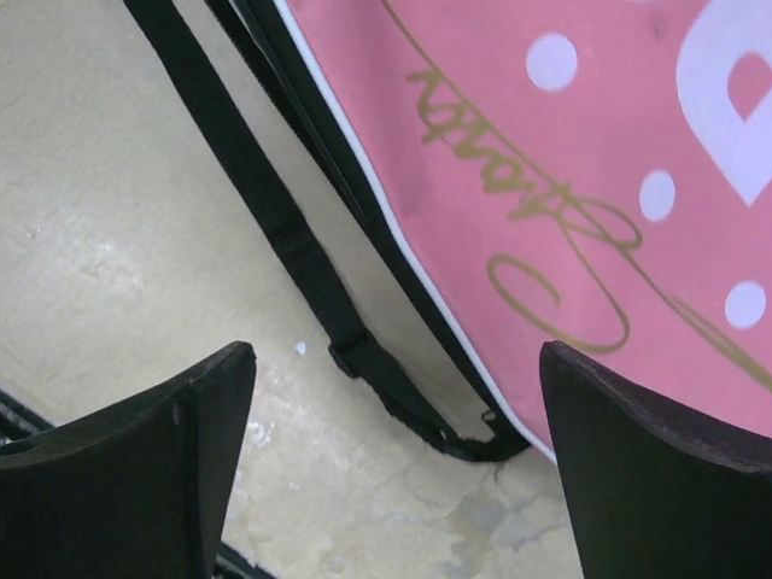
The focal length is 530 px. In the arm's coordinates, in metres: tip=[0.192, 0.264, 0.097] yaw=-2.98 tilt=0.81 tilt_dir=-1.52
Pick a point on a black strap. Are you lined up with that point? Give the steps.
Black strap: at (366, 362)
Spot straight below the gripper: (377, 312)
Offset right in the image ~ -0.006 m
Offset up in the image ~ -0.023 m
Image right, in the arm's axes = (cos(yaw), sin(yaw)) = (cos(-2.98), sin(-2.98)) = (-0.987, -0.161)
Image up, in the arm's axes = (-sin(yaw), cos(yaw)) = (0.161, -0.987)
Move = offset right * image right + offset up * image up = -0.006 * (-0.987, -0.161) + (-0.023) * (0.161, -0.987) = (0.002, 0.024) m
Target = tip + move = (0.192, 0.264) + (0.002, 0.024) = (0.194, 0.288) m
Distance to move = sqrt(0.002**2 + 0.024**2) = 0.024 m
Lined up (within 0.02 m)? 0.024 >= 0.02, so no
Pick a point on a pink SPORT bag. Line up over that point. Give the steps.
Pink SPORT bag: at (612, 163)
Spot straight below the gripper: (377, 312)
Offset right in the image ~ 0.094 m
Offset up in the image ~ 0.064 m
Image right, in the arm's axes = (cos(yaw), sin(yaw)) = (cos(-2.98), sin(-2.98)) = (-0.987, -0.161)
Image up, in the arm's axes = (-sin(yaw), cos(yaw)) = (0.161, -0.987)
Move = offset right * image right + offset up * image up = 0.094 * (-0.987, -0.161) + 0.064 * (0.161, -0.987) = (-0.082, -0.078) m
Target = tip + move = (0.192, 0.264) + (-0.082, -0.078) = (0.110, 0.186) m
Distance to move = sqrt((-0.082)**2 + (-0.078)**2) = 0.113 m
Lined up before moving (within 0.02 m)? 0.113 >= 0.02, so no
